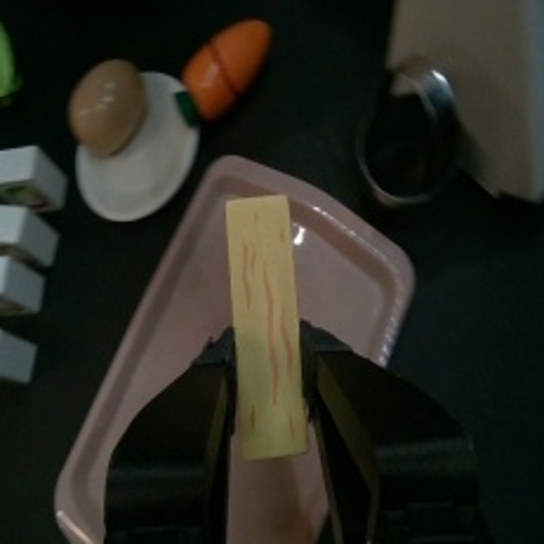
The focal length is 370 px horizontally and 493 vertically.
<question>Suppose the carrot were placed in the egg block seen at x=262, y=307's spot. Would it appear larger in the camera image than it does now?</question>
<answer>Yes</answer>
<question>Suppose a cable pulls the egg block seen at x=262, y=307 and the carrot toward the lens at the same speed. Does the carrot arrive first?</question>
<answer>No</answer>
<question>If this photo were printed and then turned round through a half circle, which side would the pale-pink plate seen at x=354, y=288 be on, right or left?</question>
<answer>Left</answer>
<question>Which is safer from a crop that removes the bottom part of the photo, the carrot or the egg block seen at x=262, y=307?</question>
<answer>The carrot</answer>
